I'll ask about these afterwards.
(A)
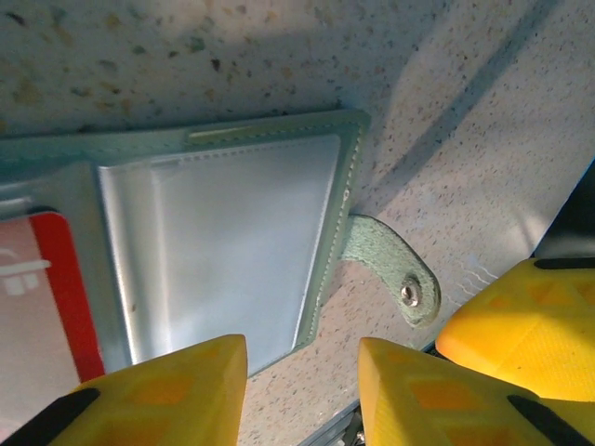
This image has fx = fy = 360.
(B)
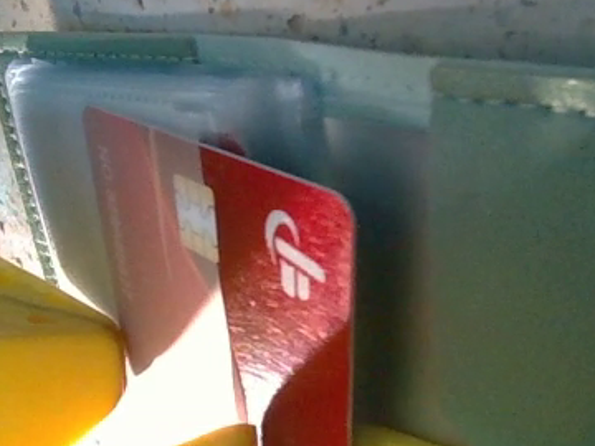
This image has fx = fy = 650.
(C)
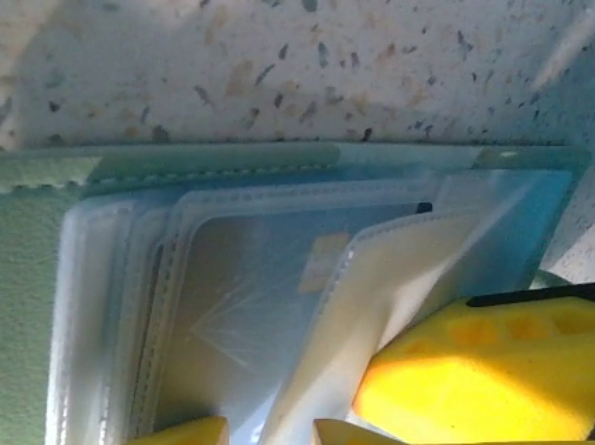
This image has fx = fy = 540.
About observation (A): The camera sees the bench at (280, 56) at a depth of 0.08 m.
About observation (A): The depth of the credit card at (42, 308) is 0.07 m.
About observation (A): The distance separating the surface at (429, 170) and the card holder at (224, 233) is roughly 0.11 m.
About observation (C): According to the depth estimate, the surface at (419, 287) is 0.13 m from the camera.
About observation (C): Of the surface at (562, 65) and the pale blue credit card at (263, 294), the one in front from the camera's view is the pale blue credit card at (263, 294).
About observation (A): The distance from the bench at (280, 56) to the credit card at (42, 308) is 0.07 m.
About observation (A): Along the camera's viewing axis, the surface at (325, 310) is 0.17 m out.
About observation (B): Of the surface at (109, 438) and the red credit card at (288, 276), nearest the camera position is the red credit card at (288, 276).
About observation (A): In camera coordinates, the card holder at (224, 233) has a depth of 0.09 m.
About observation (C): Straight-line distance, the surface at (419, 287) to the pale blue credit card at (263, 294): 0.05 m.
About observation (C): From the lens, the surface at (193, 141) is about 0.07 m away.
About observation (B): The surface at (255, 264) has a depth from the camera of 0.08 m.
